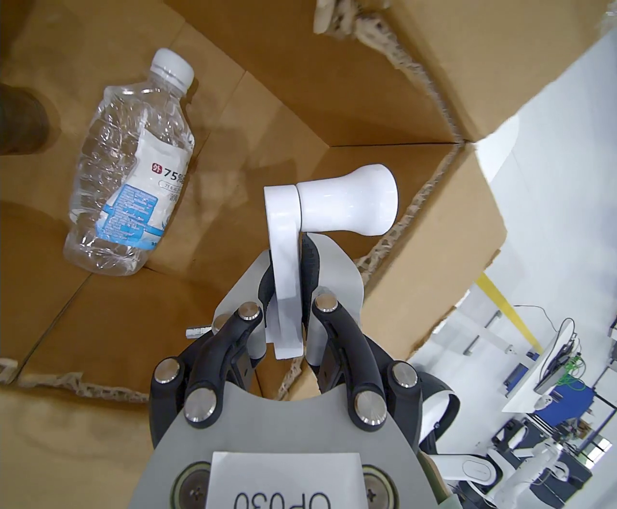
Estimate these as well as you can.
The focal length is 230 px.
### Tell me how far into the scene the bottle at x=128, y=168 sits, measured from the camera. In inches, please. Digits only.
7.0

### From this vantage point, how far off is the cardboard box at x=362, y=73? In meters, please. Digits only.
0.126

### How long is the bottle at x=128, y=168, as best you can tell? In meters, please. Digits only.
0.187

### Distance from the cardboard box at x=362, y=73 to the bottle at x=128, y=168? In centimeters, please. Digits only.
18.0

